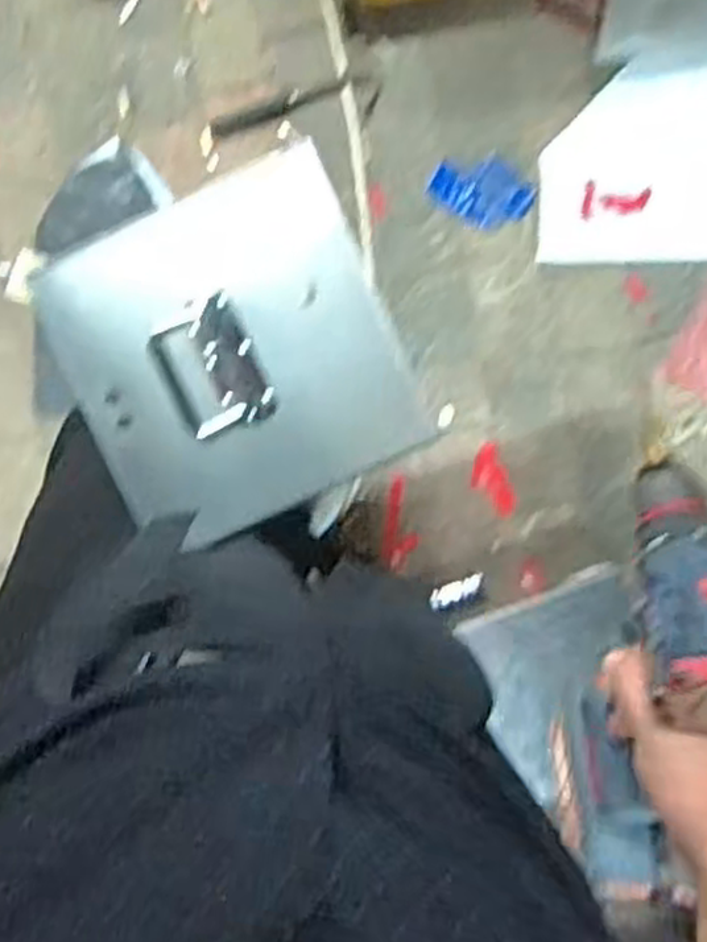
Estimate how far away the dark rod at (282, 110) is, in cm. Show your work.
Edge pixels: (208, 128), (376, 80)
Real size ≈ 25.5 cm
Apparent size = sqrt((376 - 208)^2 + (128 - 80)^2) = 175 px
Focal length ≈ 950 px
Distance = focal length * real size / apparent size = 950 * 25.5 / 175 = 138.4 cm
